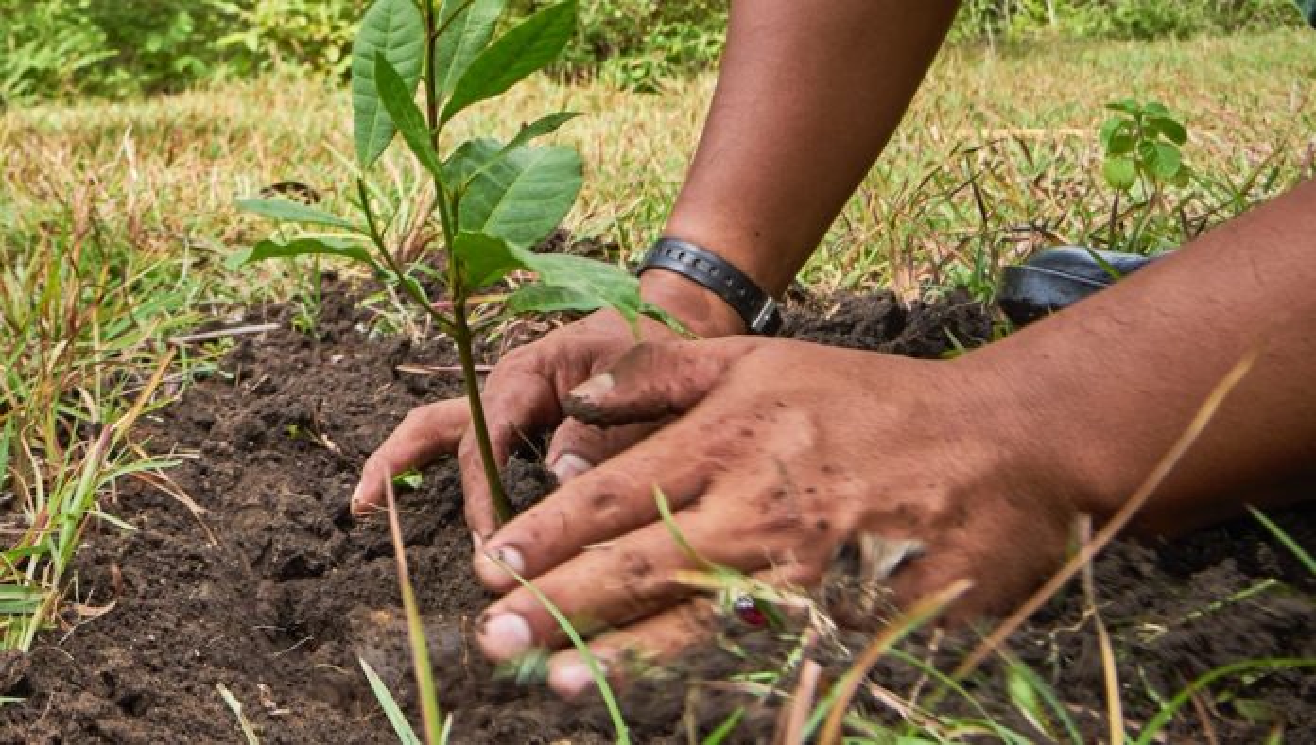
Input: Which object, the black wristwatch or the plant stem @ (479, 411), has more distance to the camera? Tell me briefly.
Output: The black wristwatch, by depth.
